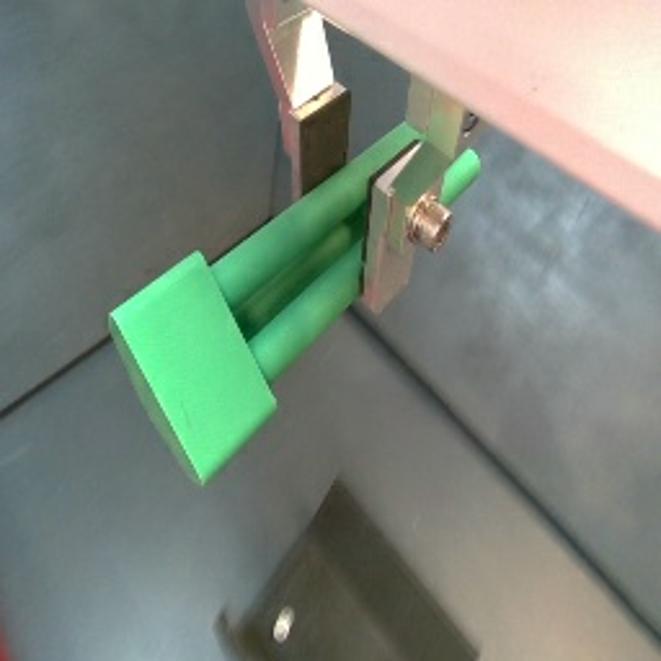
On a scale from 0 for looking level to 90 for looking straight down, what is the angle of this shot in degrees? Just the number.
52
